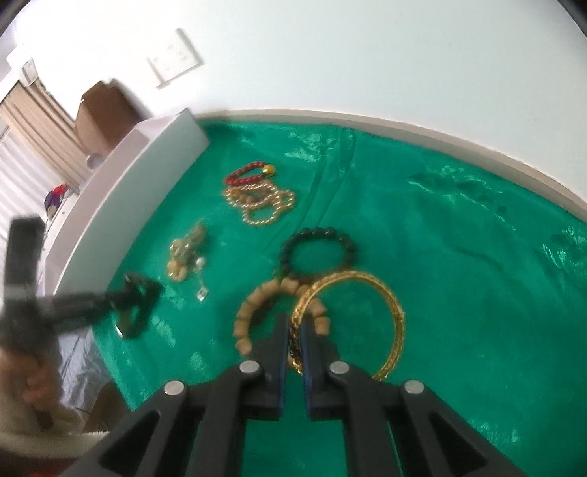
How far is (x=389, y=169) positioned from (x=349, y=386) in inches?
10.05

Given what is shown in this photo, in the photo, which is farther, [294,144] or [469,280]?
[294,144]

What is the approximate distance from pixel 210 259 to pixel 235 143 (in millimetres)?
243

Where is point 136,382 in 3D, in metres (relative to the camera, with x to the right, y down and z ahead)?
(-0.212, 0.189, 0.231)

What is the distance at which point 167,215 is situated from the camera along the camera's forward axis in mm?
382

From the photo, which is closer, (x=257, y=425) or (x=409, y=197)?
(x=257, y=425)

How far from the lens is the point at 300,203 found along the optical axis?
29.2 cm

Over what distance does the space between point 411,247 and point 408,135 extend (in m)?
0.133

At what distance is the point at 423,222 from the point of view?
224mm

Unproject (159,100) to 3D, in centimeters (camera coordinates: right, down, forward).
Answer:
(-36.4, -38.5, 51.4)

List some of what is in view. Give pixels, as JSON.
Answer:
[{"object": "gold bangle", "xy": [391, 309]}]

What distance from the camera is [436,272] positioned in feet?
0.643

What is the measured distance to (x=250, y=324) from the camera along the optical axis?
22.4 centimetres

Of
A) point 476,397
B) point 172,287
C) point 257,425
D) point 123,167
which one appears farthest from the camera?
point 123,167

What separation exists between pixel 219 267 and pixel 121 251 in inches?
9.61

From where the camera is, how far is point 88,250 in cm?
30.9

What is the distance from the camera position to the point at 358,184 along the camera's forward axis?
27.6 cm

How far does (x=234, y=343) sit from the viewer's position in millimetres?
224
